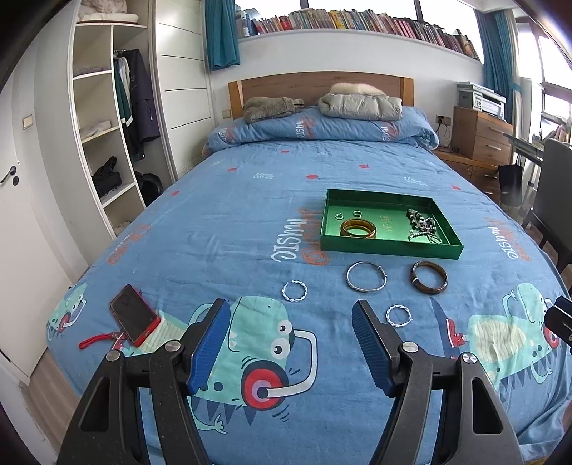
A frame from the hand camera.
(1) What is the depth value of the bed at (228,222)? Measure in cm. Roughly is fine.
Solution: About 54 cm.
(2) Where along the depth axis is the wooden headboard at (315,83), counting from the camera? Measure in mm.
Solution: Somewhere near 1437 mm.
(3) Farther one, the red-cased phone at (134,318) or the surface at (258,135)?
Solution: That's the surface at (258,135).
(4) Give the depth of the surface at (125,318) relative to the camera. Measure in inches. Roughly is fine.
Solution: 13 in.
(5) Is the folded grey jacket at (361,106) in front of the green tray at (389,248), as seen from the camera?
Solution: no
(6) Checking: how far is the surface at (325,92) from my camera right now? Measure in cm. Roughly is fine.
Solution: 146 cm, roughly.
